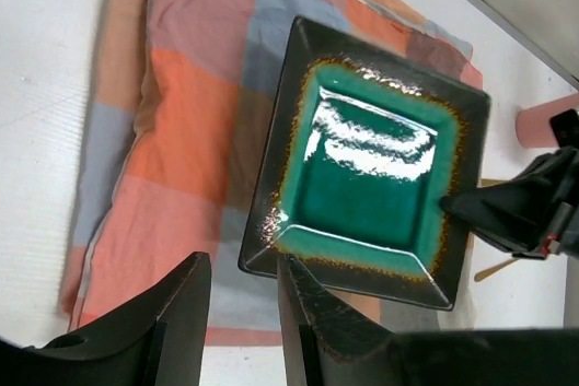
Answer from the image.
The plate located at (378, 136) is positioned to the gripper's right.
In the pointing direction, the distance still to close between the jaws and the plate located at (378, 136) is 20.5 cm.
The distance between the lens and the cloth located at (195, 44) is 33.7 cm.
